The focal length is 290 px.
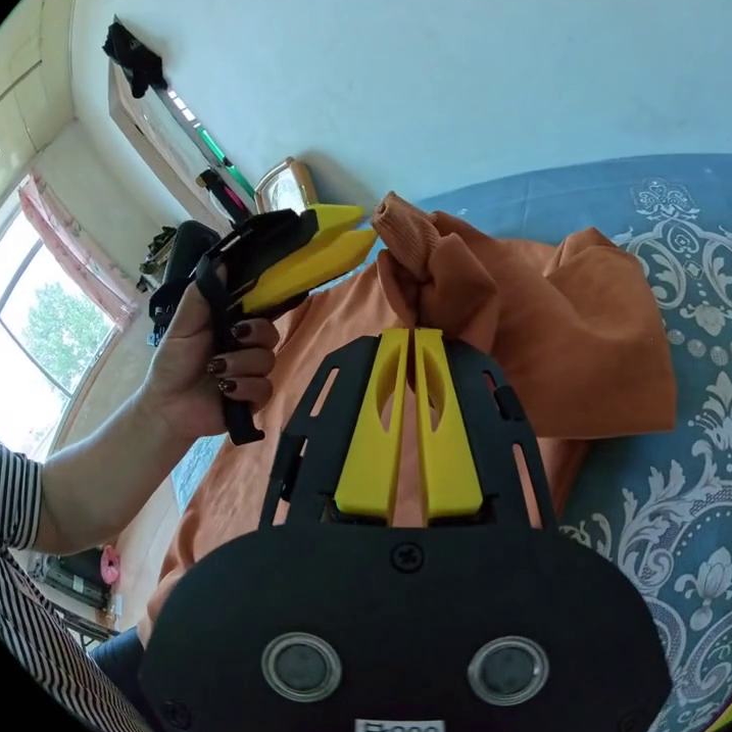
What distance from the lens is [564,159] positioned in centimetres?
48.3

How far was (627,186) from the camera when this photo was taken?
1.076 feet

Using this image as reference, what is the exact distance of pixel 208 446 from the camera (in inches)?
29.29

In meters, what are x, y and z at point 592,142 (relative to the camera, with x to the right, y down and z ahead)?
(0.520, -0.524, 0.398)

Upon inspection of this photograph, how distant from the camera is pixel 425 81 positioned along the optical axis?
503 millimetres

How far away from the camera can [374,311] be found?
0.586 m

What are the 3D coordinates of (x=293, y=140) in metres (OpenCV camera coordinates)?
(-0.325, -0.881, 0.914)

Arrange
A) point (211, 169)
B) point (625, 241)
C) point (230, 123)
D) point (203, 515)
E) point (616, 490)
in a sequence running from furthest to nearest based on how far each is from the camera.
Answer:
point (211, 169)
point (230, 123)
point (203, 515)
point (625, 241)
point (616, 490)

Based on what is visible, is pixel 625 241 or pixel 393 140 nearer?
pixel 625 241

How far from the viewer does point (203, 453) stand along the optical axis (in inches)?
29.05

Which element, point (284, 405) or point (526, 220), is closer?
point (526, 220)

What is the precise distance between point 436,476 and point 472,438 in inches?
0.59

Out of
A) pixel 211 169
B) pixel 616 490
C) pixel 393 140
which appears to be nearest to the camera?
pixel 616 490

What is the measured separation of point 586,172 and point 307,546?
0.776 m

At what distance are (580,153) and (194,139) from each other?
5.867ft

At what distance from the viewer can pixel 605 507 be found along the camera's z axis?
0.177 meters

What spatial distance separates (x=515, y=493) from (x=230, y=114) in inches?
62.97

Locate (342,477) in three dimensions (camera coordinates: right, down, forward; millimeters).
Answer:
(-6, 28, 69)

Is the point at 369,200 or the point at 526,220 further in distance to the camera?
the point at 369,200

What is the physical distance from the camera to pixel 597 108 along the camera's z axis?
0.324 metres

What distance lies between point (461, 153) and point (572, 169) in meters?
0.323

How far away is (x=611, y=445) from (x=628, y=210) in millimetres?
420

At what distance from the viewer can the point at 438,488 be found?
0.212 feet
